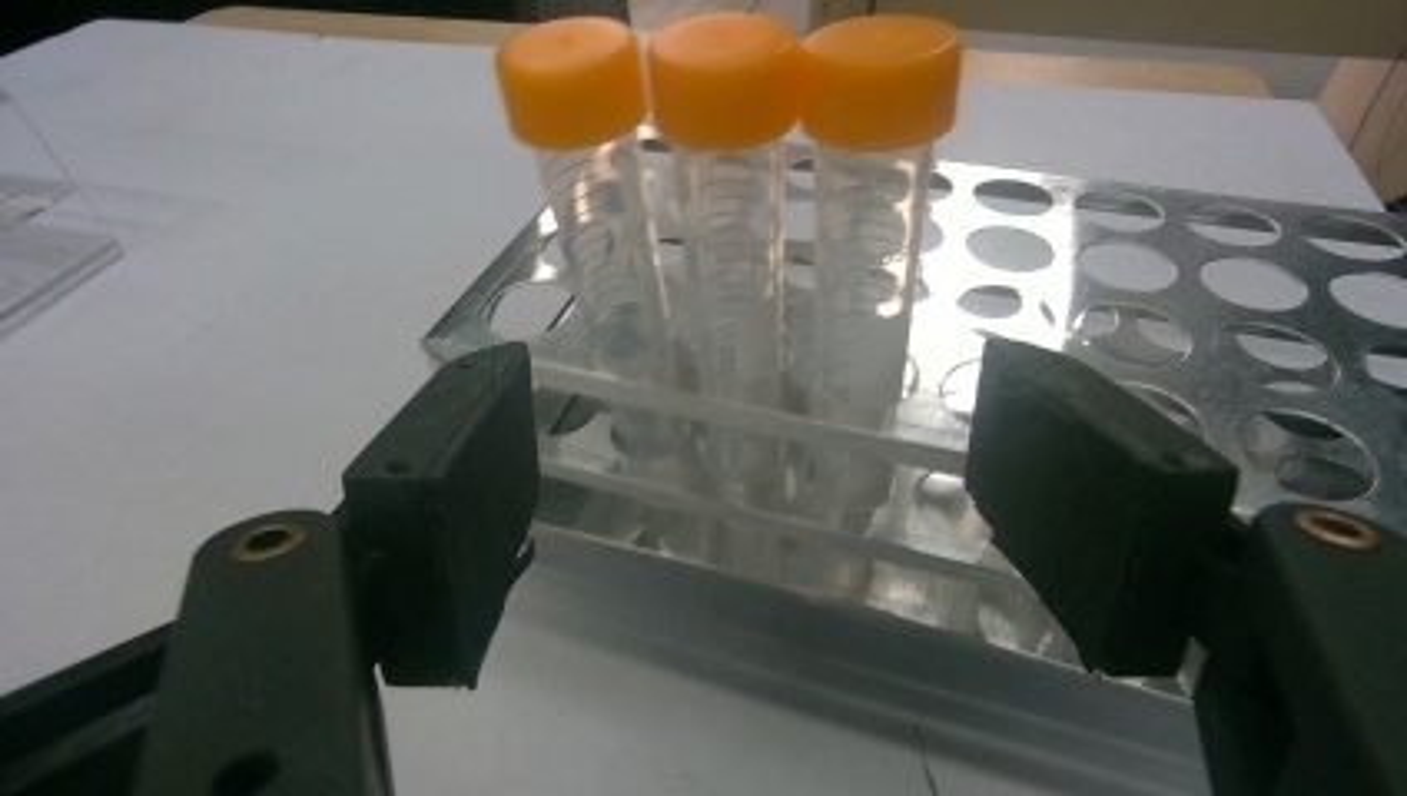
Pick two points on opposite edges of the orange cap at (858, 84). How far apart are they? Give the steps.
Physical size ~ 1.9 cm
Endpoints: (804, 84), (957, 84)
Size in the image = 957 - 804 = 153 px
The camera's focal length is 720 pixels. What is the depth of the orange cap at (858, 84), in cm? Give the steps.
Depth = focal length * physical size / size in the image = 720 * 1.9 / 153 = 8.9 cm
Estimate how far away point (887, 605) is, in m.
0.156
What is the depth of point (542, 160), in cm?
10.7
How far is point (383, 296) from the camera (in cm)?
28.1
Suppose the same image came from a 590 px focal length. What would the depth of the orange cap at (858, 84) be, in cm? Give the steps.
Depth = focal length * physical size / size in the image = 590 * 1.9 / 153 = 7.3 cm
